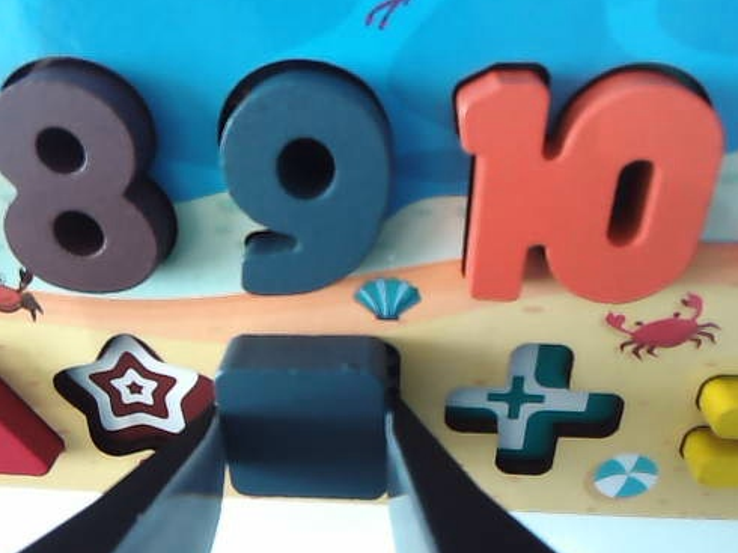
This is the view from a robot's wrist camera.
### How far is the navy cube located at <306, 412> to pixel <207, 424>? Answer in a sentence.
The actual distance between the navy cube located at <306, 412> and pixel <207, 424> is close to 17 mm.

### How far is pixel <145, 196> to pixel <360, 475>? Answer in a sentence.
The actual distance between pixel <145, 196> and pixel <360, 475> is close to 63 mm.

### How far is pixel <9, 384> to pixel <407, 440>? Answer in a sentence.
The actual distance between pixel <9, 384> and pixel <407, 440> is close to 95 mm.

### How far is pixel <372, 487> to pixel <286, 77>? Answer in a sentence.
The actual distance between pixel <372, 487> and pixel <286, 77> is close to 75 mm.

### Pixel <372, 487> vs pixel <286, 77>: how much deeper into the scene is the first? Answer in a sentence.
Taking pixel <286, 77> as the reference, pixel <372, 487> is farther away by 21 mm.

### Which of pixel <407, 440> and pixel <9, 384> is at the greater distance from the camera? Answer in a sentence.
Checking pixel <407, 440> against pixel <9, 384>, the farther from the camera turns out to be pixel <9, 384>.

